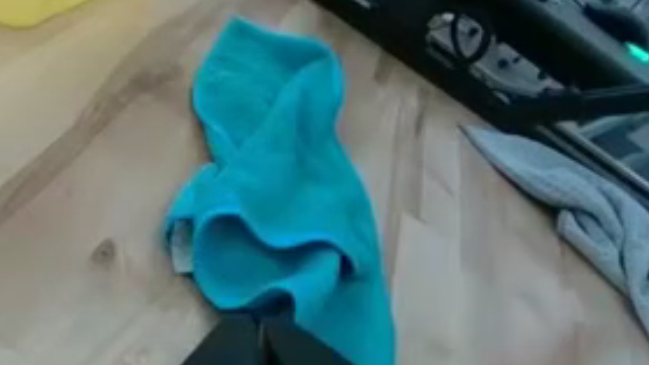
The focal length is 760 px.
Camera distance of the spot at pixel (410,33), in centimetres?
Approximately 67.8 centimetres.
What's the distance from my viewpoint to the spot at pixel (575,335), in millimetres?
Approximately 449 millimetres.
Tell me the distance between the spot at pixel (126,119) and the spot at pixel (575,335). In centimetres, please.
Approximately 28.3 centimetres.
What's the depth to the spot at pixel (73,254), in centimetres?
Approximately 24.0 centimetres.
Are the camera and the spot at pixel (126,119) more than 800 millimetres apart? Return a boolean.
False
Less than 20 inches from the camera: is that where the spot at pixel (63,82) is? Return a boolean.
True
